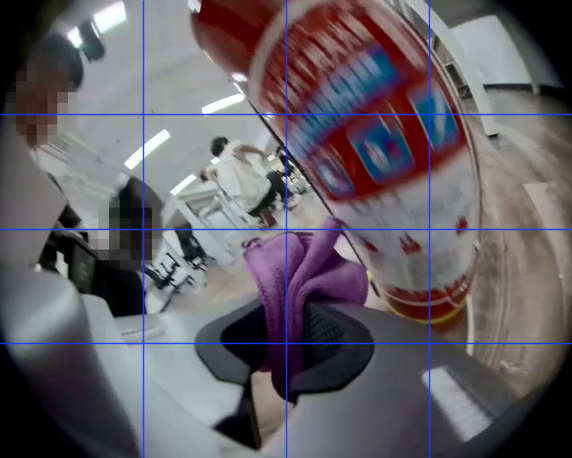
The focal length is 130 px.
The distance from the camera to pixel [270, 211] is 1.29m.
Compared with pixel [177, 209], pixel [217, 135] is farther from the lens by 3.18m.
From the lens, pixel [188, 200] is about 1.12m away.
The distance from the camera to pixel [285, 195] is 1.36m.
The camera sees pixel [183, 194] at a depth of 1.06m.
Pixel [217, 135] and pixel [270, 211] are 5.13m apart.
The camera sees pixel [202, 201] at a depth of 1.39m.
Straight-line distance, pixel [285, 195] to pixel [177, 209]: 1.07m.
